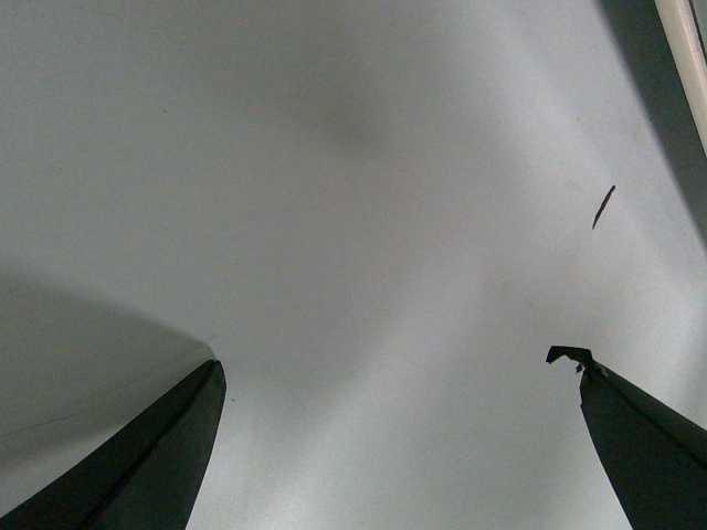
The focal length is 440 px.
i need the depth for the surface at <507, 103>
The distance between the camera and the surface at <507, 103> comes out to 13.6 cm.
Find the distance between the surface at <468, 463> and the camera.
The surface at <468, 463> sits 15.9 cm from the camera.
what is distance of the surface at <202, 510> to the camera
From the viewpoint of this photo, the surface at <202, 510> is 10.2 cm away.
Tell me the distance between the surface at <660, 447> and the surface at <202, 510>.
The 3D distance between the surface at <660, 447> and the surface at <202, 510> comes to 9.5 cm.
Is it the surface at <440, 351> or the surface at <296, 225> that's closer to the camera?
Between the surface at <296, 225> and the surface at <440, 351>, the nearer to the camera turns out to be the surface at <296, 225>.
I'd like to know the distance between the surface at <67, 184> and the surface at <440, 351>.
The 3D distance between the surface at <67, 184> and the surface at <440, 351> comes to 10.8 cm.
How far from the camera would you say the surface at <660, 447> is?
The z-distance from the camera to the surface at <660, 447> is 7.6 cm.
